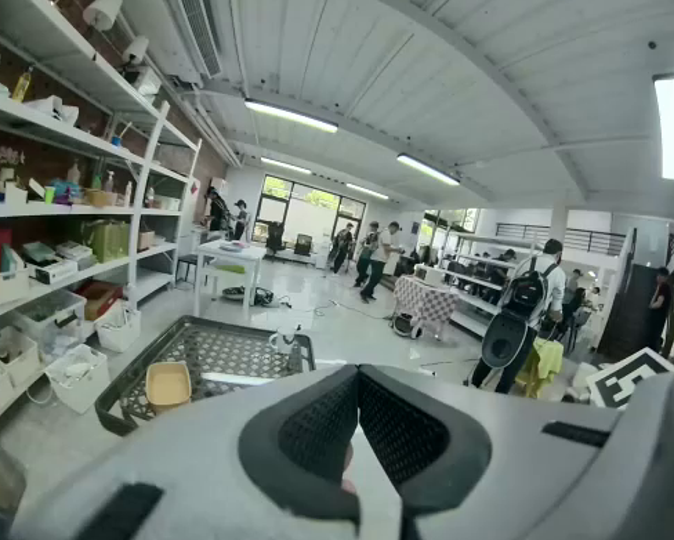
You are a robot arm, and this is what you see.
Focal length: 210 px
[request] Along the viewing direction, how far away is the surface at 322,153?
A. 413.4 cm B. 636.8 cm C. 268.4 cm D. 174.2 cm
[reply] A
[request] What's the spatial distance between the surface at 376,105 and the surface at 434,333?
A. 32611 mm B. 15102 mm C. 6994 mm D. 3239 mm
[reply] D
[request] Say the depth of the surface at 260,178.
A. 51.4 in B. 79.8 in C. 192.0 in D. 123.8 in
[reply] C
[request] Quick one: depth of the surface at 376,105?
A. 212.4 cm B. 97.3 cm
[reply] A
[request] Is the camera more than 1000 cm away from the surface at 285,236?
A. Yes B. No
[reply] B
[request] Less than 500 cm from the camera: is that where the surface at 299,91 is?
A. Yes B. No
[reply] A
